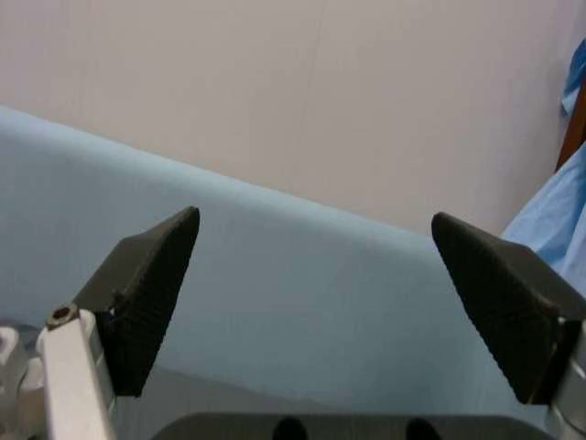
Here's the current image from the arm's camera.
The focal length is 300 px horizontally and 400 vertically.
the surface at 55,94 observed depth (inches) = 27.5
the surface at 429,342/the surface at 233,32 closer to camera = surface at 429,342
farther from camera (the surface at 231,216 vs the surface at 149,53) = surface at 149,53
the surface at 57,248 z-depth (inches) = 15.8
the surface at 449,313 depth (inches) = 17.8
